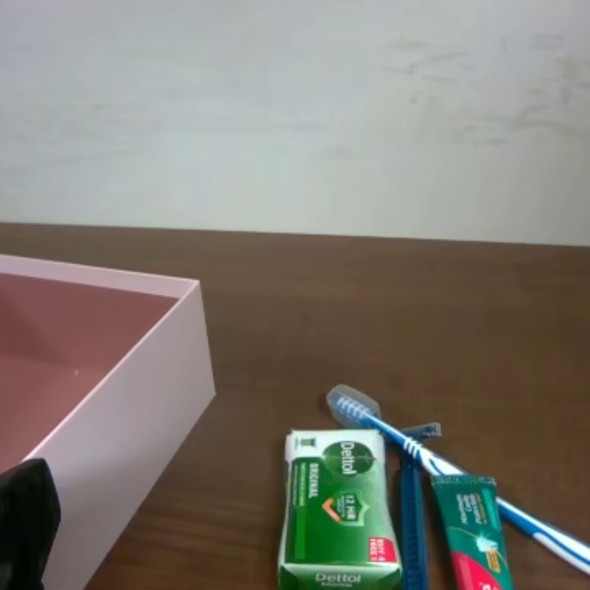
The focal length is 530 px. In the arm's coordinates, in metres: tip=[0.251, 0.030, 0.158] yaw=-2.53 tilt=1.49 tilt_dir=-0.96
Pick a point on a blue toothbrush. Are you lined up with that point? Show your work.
Blue toothbrush: pixel (354, 408)
Spot straight below the gripper: below the image
Gap right in the image ~ 0.023 m
Gap up in the image ~ 0.191 m
Image right, in the arm's axes = (cos(yaw), sin(yaw)) = (cos(-2.53), sin(-2.53)) = (-0.819, -0.574)
Image up, in the arm's axes = (-sin(yaw), cos(yaw)) = (0.574, -0.819)
Move = gap right * image right + gap up * image up = 0.023 * (-0.819, -0.574) + 0.191 * (0.574, -0.819) = (0.091, -0.170) m
New position = tip + move = (0.251, 0.030) + (0.091, -0.170) = (0.342, -0.140) m
Length of the move = sqrt(0.091**2 + (-0.170)**2) = 0.193 m
Lined up (within 0.02 m)? 0.193 >= 0.02, so no
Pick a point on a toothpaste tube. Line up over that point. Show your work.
Toothpaste tube: pixel (464, 492)
Spot straight below the gripper: below the image
Gap right in the image ~ 0.077 m
Gap up in the image ~ 0.128 m
Image right, in the arm's axes = (cos(yaw), sin(yaw)) = (cos(-2.53), sin(-2.53)) = (-0.819, -0.574)
Image up, in the arm's axes = (-sin(yaw), cos(yaw)) = (0.574, -0.819)
Move = gap right * image right + gap up * image up = 0.077 * (-0.819, -0.574) + 0.128 * (0.574, -0.819) = (0.010, -0.149) m
New position = tip + move = (0.251, 0.030) + (0.010, -0.149) = (0.261, -0.119) m
Length of the move = sqrt(0.010**2 + (-0.149)**2) = 0.149 m
Lined up before the move (within 0.02 m)? 0.149 >= 0.02, so no
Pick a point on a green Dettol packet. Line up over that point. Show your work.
Green Dettol packet: pixel (340, 554)
Spot straight below the gripper: below the image
Gap right in the image ~ 0.009 m
Gap up in the image ~ 0.084 m
Image right, in the arm's axes = (cos(yaw), sin(yaw)) = (cos(-2.53), sin(-2.53)) = (-0.819, -0.574)
Image up, in the arm's axes = (-sin(yaw), cos(yaw)) = (0.574, -0.819)
Move = gap right * image right + gap up * image up = 0.009 * (-0.819, -0.574) + 0.084 * (0.574, -0.819) = (0.041, -0.074) m
New position = tip + move = (0.251, 0.030) + (0.041, -0.074) = (0.292, -0.044) m
Length of the move = sqrt(0.041**2 + (-0.074)**2) = 0.085 m
Lined up before the move (within 0.02 m)? 0.085 >= 0.02, so no
